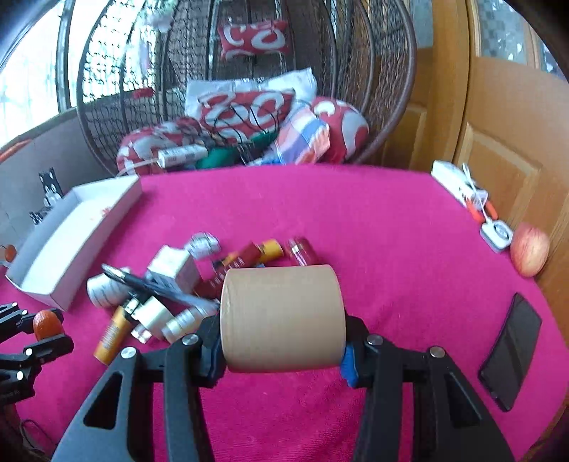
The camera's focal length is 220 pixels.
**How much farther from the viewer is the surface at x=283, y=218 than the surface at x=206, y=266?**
Roughly 6.2 centimeters.

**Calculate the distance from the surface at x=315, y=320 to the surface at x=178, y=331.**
Roughly 14.4 centimeters.

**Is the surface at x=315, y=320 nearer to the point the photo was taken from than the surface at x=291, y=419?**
Yes.

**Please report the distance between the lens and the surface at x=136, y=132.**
Roughly 47.7 centimeters.

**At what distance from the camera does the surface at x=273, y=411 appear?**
Roughly 12.9 centimeters.

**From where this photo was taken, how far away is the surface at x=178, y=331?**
Roughly 16.2 centimeters.

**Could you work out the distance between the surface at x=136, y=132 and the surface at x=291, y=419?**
Roughly 71.6 centimeters.

